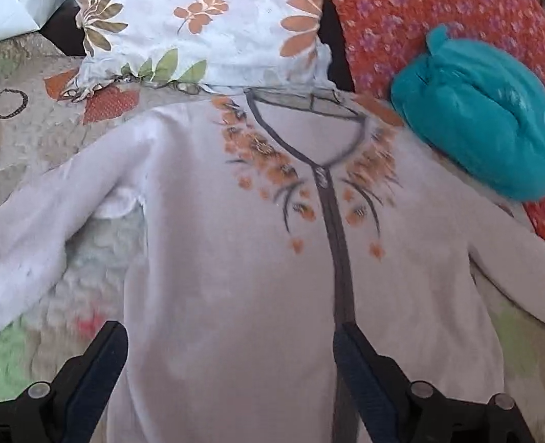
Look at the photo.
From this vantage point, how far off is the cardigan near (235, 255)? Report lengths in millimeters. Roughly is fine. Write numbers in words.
two hundred ninety millimetres
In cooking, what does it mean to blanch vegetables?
Briefly boil, then cool in ice water
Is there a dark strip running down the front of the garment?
Yes, a dark strip runs down the front of the garment.
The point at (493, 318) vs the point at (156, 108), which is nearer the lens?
the point at (493, 318)
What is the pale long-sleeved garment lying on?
A patterned fabric cover
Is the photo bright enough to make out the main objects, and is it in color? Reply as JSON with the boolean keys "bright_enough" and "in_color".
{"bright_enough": true, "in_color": true}
